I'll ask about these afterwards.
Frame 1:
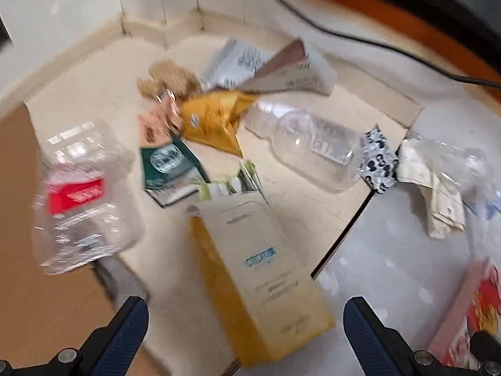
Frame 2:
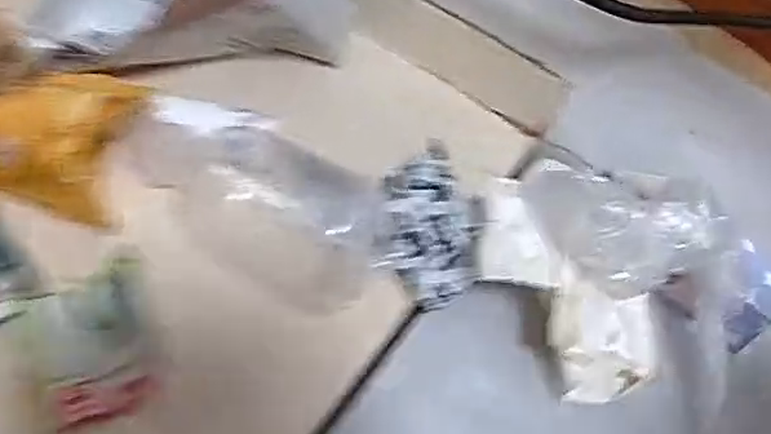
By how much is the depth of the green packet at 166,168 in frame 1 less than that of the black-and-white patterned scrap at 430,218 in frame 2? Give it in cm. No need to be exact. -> 12 centimeters.
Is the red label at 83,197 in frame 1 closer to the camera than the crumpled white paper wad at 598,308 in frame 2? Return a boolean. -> True
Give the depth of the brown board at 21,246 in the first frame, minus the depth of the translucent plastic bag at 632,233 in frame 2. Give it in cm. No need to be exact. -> -9 centimeters.
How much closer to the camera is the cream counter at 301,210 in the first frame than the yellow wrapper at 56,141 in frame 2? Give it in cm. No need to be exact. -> 6 centimeters.
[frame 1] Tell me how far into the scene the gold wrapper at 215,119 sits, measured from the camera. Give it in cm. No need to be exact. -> Approximately 23 centimeters.
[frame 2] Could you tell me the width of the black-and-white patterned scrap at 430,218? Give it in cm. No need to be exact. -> Approximately 5 centimeters.
